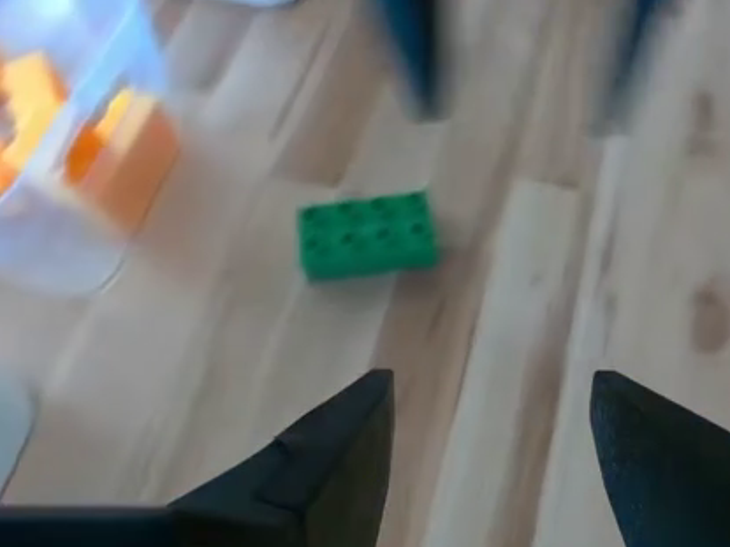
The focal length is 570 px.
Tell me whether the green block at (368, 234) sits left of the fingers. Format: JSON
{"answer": true}

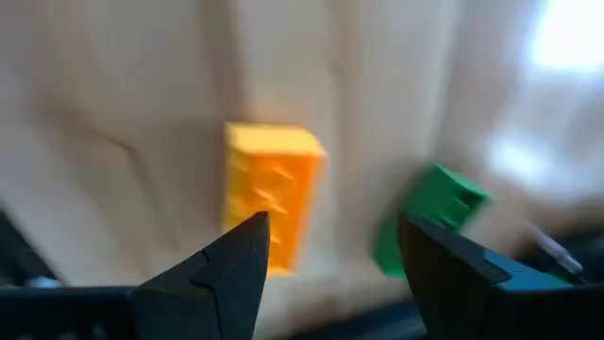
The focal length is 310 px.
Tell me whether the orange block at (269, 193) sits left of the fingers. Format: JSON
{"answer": true}

